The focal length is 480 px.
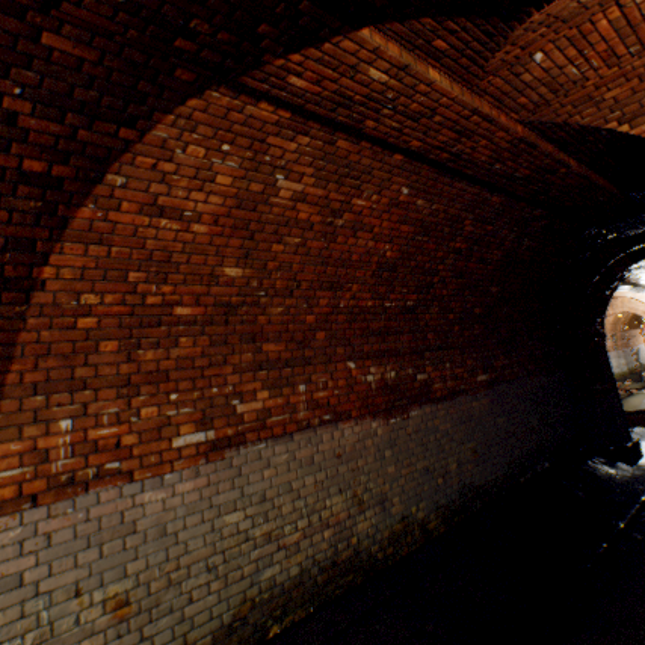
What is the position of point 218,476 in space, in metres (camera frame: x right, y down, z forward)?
(-0.88, 1.34, 4.57)

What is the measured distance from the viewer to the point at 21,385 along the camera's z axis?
3712 mm

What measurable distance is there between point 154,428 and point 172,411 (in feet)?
0.62

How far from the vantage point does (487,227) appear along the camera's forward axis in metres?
6.66

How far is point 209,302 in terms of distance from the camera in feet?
14.9

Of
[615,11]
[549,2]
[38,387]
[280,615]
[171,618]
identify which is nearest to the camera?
[549,2]

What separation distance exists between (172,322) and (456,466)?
454 cm

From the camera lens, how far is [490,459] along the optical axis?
746 cm

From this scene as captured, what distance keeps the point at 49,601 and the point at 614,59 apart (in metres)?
5.73

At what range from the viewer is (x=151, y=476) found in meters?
4.21

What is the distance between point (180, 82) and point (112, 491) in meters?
3.02

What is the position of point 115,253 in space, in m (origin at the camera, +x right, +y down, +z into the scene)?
(-1.54, -0.55, 3.90)

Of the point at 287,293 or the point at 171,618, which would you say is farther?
the point at 287,293

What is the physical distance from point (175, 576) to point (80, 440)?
132 centimetres

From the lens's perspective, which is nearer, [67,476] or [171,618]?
[67,476]

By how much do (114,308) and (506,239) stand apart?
5.67 m

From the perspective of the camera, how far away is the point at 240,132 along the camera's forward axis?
3.73 m

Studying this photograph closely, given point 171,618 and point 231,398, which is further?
point 231,398

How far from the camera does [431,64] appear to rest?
3.32 meters

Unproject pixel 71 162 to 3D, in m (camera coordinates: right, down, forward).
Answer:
(-1.63, -1.08, 3.37)

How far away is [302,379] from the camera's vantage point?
5341 millimetres

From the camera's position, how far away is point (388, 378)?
627cm

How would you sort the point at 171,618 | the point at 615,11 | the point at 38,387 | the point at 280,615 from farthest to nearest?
the point at 280,615 > the point at 171,618 > the point at 38,387 > the point at 615,11
